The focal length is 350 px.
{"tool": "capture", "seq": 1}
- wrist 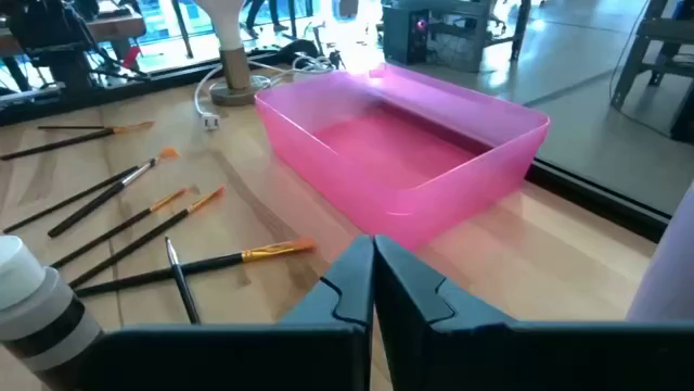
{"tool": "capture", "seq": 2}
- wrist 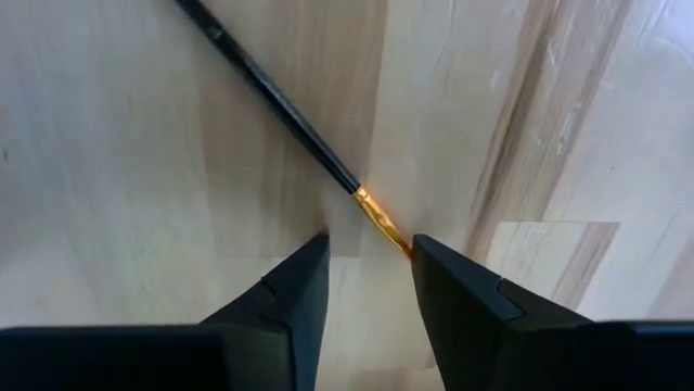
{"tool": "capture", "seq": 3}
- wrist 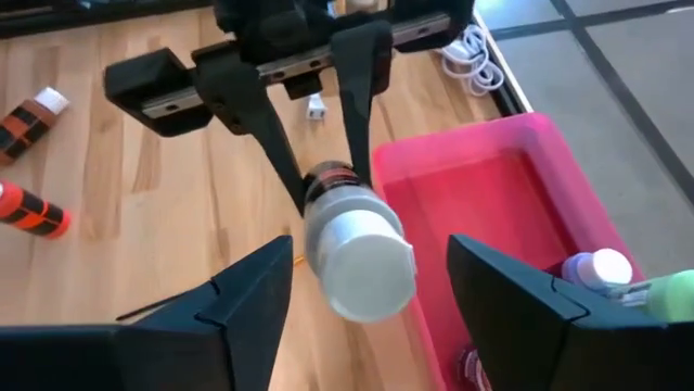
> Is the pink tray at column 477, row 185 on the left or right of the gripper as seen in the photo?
right
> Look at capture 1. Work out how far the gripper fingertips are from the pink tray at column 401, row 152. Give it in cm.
30.8 centimetres
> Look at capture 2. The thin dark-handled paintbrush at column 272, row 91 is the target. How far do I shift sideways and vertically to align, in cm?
2.6 centimetres left, 4.9 centimetres up
